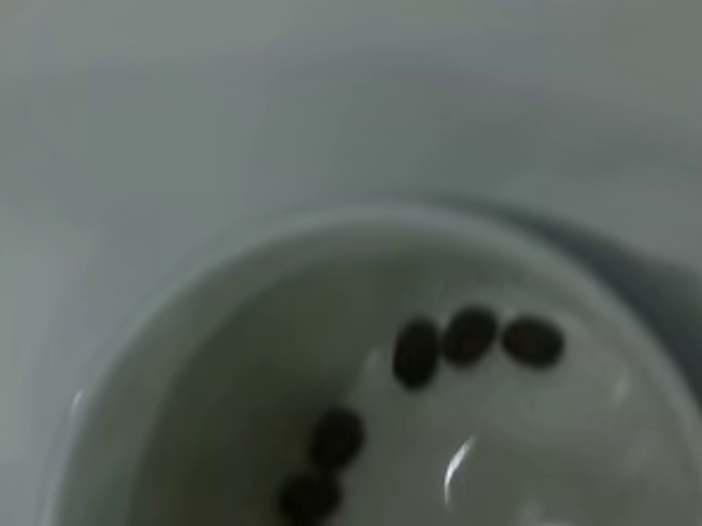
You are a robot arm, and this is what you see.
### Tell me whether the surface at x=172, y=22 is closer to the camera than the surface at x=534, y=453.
no

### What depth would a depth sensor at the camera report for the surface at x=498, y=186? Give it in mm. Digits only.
266

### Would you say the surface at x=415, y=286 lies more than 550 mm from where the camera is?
no

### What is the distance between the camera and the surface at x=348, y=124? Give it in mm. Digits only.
277

